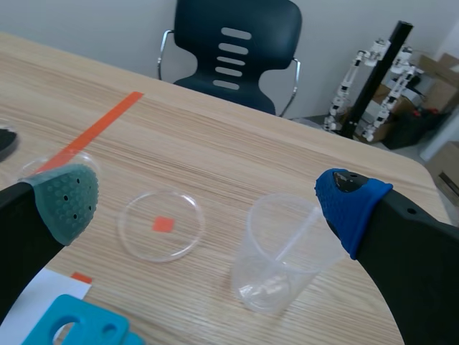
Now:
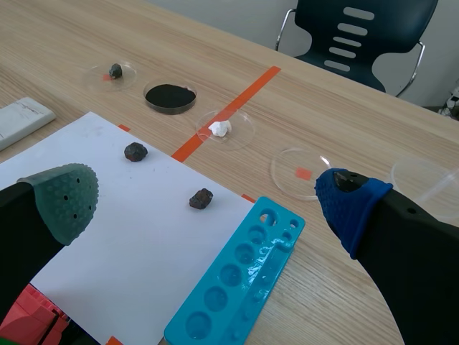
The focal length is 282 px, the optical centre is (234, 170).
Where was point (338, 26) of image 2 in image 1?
[220, 46]
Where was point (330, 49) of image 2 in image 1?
[217, 68]
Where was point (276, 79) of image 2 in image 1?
[136, 106]
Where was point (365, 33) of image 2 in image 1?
[246, 52]
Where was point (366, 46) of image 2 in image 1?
[250, 64]
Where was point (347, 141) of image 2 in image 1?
[219, 171]
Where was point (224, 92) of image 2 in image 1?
[64, 129]
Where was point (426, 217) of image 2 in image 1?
on the gripper
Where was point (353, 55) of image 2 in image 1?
[240, 74]
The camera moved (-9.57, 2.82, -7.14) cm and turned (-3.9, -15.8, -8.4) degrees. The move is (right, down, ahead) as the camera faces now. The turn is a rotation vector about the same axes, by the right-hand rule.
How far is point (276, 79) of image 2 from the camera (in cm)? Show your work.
Match in image 1: (136, 106)
Lens distortion: small
Without the rotation = (136, 106) rotated by (3.9, 15.8, 8.4) degrees = (227, 81)
Parallax in x = 227 − 276 = -49 px
Pixels from centre = 227 − 234 = -7 px
Depth = (focal length × move right − pixels from centre × move ahead) / parallax = (282 × (-9.57) − (-7) × (-7.14)) / (-49) = (-2698.74 − 49.98) / (-49) = -2748.72 / (-49) = 56.1 cm
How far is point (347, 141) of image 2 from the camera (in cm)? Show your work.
Match in image 1: (219, 171)
Lens distortion: small
Without the rotation = (219, 171) rotated by (3.9, 15.8, 8.4) degrees = (299, 155)
Parallax in x = 299 − 347 = -48 px
Pixels from centre = 299 − 234 = 65 px
Depth = (focal length × move right − pixels from centre × move ahead) / parallax = (282 × (-9.57) − 65 × (-7.14)) / (-48) = (-2698.74 − (-464.1)) / (-48) = -2234.64 / (-48) = 46.6 cm
